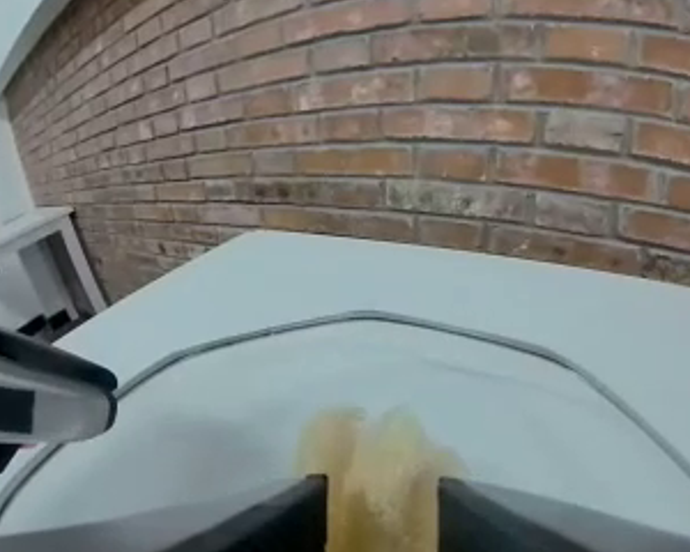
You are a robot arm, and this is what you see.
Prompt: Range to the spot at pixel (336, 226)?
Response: 68.9 cm

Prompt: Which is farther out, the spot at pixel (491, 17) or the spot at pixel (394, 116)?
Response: The spot at pixel (394, 116)

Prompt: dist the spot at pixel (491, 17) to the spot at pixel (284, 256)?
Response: 44.8 cm

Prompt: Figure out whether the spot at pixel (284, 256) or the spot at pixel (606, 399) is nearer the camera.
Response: The spot at pixel (606, 399)

